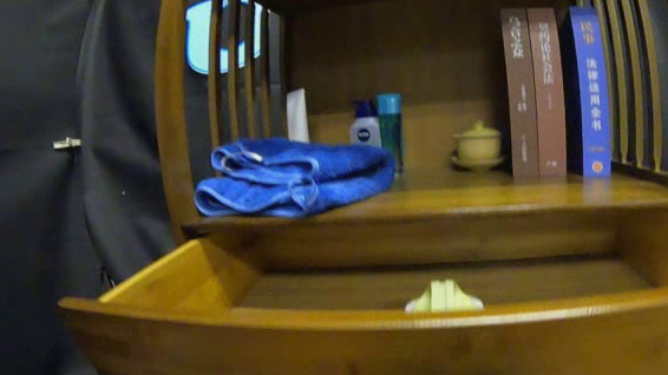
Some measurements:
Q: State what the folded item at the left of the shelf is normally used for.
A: It is normally used for drying or wiping things.
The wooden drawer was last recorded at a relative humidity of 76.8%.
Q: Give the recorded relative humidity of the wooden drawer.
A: The recorded relative humidity of the drawer is 76.8%.
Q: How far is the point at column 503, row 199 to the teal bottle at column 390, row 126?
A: As the crow flies, the point at column 503, row 199 to the teal bottle at column 390, row 126 is 289mm.
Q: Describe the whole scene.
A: A wooden cabinet with slatted sides has a shelf holding a folded blue towel, some toiletry bottles, a small yellow lidded cup and a few thick books. Below the shelf, an open drawer has a pale yellow object in it. Dark grey fabric hangs on the left.
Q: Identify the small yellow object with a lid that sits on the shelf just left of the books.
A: It is a small lidded cup on a saucer.
